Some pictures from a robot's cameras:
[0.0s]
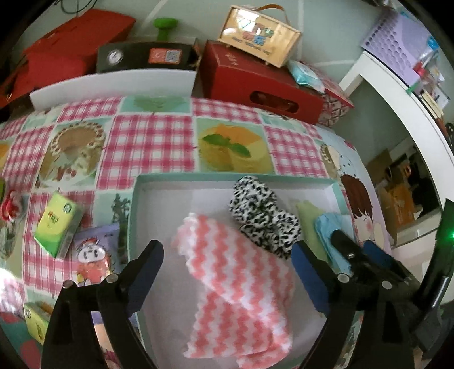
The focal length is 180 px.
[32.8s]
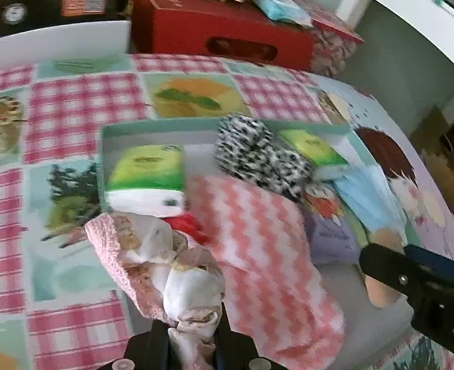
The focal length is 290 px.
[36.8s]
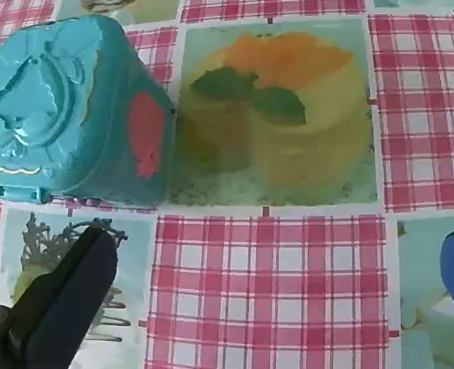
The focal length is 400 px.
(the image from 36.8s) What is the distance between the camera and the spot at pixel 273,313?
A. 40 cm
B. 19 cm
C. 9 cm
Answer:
B.
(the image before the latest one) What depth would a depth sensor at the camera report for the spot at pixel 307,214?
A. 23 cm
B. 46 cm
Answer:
A.
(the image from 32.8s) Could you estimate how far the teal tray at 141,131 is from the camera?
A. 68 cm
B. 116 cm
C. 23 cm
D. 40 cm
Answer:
C.
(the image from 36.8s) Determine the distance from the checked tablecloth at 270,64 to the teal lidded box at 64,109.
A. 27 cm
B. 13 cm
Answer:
B.
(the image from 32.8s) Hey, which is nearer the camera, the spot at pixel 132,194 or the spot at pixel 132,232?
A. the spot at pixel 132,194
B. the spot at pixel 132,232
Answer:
B.
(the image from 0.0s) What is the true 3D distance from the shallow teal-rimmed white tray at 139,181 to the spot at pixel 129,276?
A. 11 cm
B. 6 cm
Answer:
A.
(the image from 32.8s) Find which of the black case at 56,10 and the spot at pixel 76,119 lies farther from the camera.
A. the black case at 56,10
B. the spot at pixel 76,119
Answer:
A.
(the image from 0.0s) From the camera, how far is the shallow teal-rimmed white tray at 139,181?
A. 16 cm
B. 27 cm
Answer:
A.
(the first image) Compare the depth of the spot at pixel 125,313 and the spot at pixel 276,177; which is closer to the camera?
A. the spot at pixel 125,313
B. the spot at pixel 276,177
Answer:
A.
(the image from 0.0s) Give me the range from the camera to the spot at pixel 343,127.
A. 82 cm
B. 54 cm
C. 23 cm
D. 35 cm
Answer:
A.
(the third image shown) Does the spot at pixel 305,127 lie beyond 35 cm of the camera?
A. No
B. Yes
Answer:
A.
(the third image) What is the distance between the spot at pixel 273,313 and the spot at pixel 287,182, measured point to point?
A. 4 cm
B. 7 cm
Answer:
B.
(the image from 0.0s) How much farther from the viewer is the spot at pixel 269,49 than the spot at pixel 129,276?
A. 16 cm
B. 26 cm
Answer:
B.
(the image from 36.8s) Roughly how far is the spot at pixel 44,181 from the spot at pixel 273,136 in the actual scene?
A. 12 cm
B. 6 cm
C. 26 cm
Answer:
A.
